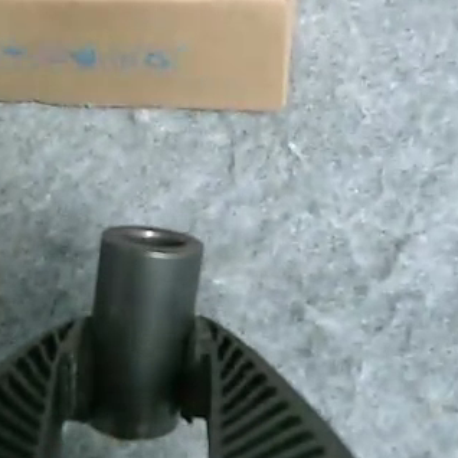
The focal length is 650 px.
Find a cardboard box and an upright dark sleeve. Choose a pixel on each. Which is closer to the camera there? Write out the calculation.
Cardboard box: pixel (55, 42), depth: about 19.3 cm
Upright dark sleeve: pixel (144, 313), depth: about 11.8 cm
Comparison: 11.8 < 19.3
Closer: upright dark sleeve
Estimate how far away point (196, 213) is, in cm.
19.7
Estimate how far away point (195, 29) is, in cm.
17.8
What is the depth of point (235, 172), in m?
0.20
